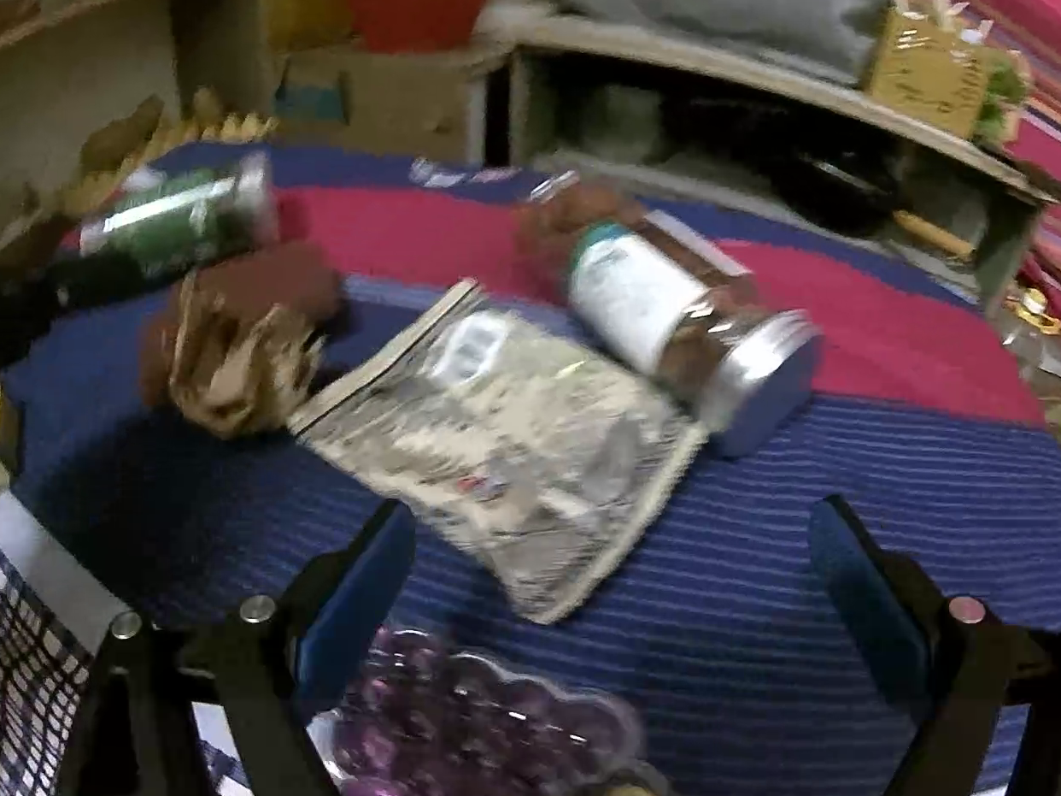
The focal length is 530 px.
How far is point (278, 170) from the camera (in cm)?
32.0
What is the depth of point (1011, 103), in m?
0.613
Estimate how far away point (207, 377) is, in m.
0.147
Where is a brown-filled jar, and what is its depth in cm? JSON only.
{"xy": [671, 304], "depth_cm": 18.0}
